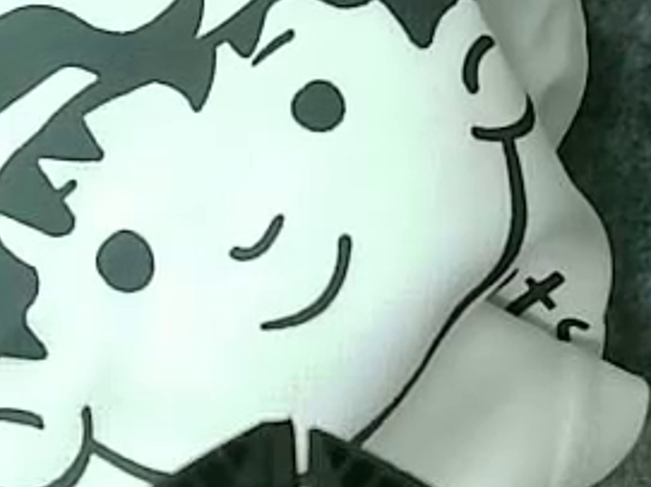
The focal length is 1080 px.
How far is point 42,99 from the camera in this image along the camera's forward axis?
0.669 ft

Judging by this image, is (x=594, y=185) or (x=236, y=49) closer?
(x=236, y=49)

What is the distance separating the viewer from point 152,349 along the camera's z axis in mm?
183

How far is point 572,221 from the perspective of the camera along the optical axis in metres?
0.188

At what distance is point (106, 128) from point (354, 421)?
0.229ft

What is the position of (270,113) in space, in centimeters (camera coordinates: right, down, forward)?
(-1.0, -2.3, 18.9)

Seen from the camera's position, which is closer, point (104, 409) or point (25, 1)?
point (104, 409)

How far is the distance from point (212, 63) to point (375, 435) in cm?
7.4

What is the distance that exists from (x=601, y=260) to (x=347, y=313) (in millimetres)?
57

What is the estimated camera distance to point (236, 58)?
198 millimetres

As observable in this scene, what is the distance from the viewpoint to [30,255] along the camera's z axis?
0.635 feet

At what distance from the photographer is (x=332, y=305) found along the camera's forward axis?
0.177m

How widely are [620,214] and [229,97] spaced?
0.303 feet

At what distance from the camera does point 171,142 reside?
0.635 feet

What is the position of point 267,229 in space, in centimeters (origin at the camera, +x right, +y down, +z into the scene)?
(-1.0, -0.2, 18.2)

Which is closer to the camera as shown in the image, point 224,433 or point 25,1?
point 224,433

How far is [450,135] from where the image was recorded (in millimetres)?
179
